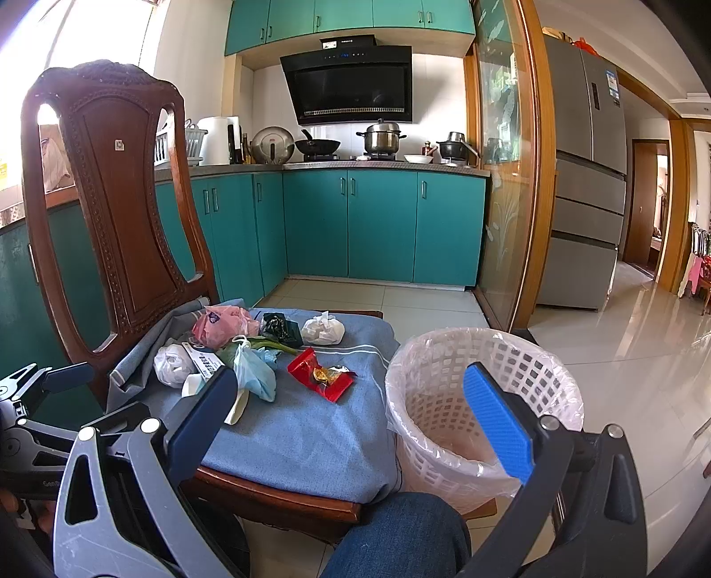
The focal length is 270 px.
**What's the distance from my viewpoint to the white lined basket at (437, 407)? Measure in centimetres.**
Approximately 41.9 cm.

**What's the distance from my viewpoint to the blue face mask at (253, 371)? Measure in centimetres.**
Approximately 31.1 cm.

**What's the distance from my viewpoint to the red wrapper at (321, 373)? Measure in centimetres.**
Approximately 35.2 cm.

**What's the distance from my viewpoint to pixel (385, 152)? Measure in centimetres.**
Approximately 161.6 cm.

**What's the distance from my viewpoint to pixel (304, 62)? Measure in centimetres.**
Approximately 134.2 cm.

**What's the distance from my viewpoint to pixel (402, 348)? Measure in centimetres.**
Approximately 36.5 cm.

